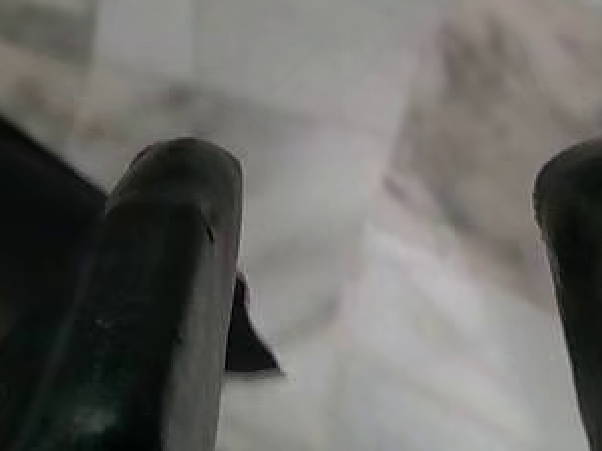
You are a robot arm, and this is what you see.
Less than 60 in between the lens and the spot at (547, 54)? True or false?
True
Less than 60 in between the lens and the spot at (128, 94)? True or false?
True
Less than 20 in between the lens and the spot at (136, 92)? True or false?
False
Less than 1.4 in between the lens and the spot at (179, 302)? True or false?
False
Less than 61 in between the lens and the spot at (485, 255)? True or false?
True
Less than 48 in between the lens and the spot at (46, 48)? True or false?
True
